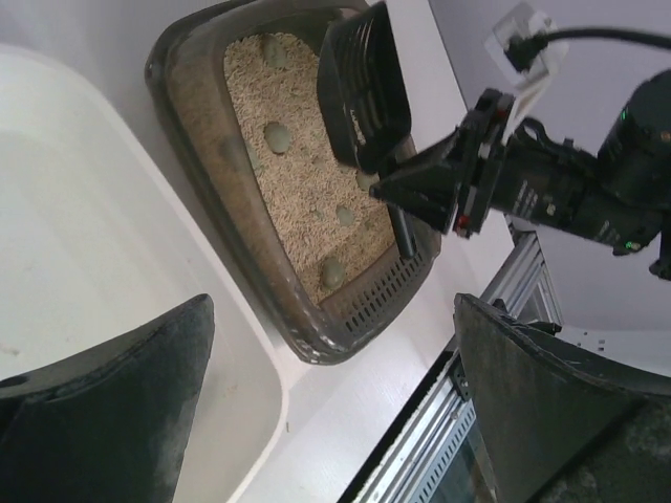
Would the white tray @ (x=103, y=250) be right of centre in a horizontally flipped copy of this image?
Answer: yes
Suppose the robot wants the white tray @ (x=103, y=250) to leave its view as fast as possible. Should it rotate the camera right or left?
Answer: right
